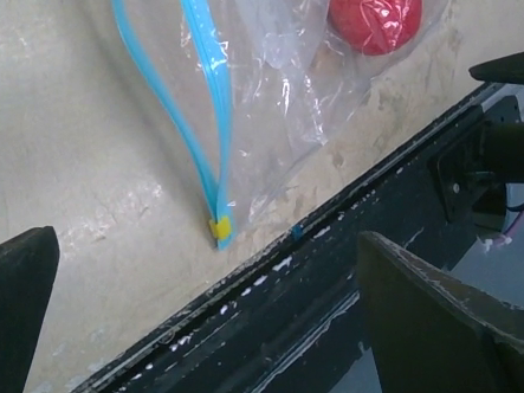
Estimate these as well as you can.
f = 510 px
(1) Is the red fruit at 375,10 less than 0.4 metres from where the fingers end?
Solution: Yes
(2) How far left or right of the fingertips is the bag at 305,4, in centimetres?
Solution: Right by 6 centimetres
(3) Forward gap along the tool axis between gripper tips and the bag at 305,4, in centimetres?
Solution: 25 centimetres
